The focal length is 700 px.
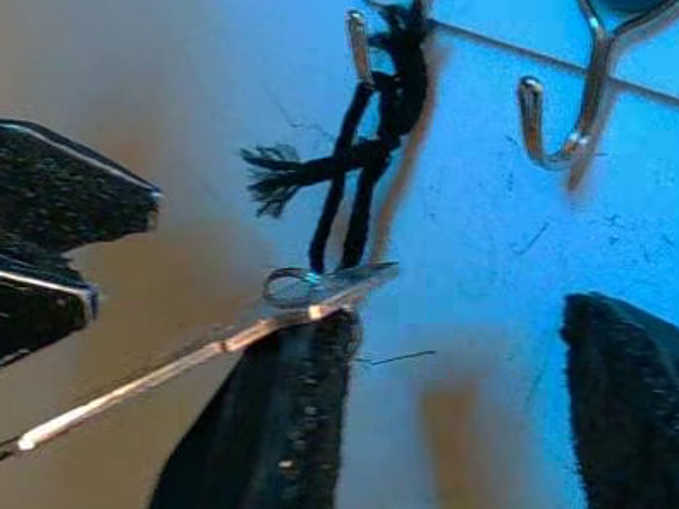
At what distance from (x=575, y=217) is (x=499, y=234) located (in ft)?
0.05

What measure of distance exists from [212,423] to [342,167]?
0.268 ft

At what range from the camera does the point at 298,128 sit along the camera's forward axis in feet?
0.55

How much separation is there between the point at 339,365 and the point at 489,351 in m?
0.05

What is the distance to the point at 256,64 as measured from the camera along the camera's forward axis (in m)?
0.18

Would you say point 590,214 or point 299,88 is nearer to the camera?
point 590,214

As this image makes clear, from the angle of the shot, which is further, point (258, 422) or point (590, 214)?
point (590, 214)

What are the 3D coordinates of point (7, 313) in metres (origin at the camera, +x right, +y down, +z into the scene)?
(-0.048, 0.008, 0.105)

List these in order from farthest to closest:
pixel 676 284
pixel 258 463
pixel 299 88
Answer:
1. pixel 299 88
2. pixel 676 284
3. pixel 258 463

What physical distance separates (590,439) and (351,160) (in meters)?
0.08

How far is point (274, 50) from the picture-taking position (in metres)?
0.17

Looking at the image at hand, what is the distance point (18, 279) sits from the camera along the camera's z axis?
10.4 centimetres

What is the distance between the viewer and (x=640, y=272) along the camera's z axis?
11.2cm

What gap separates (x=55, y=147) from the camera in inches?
5.10

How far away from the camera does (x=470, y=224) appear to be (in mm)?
137

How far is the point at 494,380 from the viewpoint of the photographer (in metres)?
0.13

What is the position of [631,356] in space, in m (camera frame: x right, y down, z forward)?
(0.037, 0.013, 0.085)

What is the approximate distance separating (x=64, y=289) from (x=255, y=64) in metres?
0.09

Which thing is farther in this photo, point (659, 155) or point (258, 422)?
point (659, 155)

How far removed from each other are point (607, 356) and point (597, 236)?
0.03 meters

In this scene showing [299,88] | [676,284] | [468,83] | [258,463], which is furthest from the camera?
[299,88]

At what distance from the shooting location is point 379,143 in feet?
0.48

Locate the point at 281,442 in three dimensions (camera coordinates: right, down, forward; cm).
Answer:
(-0.6, 2.0, 7.4)
